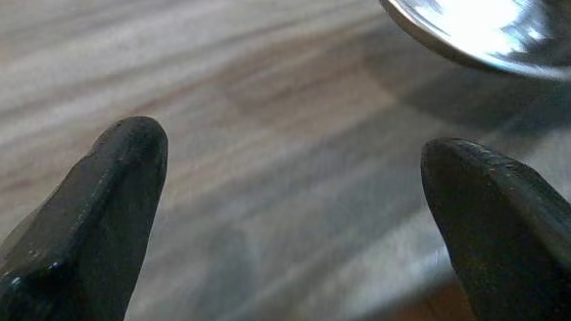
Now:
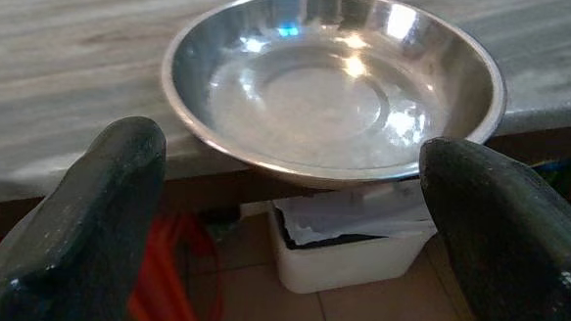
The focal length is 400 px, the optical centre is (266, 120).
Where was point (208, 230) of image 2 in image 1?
hidden
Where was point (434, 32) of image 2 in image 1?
moved
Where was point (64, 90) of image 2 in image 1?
out of view
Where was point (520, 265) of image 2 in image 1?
on the gripper
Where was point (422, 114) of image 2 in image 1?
hidden
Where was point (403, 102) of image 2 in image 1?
hidden
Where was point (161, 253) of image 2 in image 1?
out of view
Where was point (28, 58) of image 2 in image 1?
out of view
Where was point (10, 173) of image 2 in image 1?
out of view
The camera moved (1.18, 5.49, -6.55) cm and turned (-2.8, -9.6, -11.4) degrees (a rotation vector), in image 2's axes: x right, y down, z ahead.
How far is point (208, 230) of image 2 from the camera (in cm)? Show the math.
Match in image 1: hidden, so can't triangulate
Depth by eye ≈ 97.1 cm
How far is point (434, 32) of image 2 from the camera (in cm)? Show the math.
Match in image 1: it moved, so can't triangulate
Depth by eye ≈ 22.5 cm
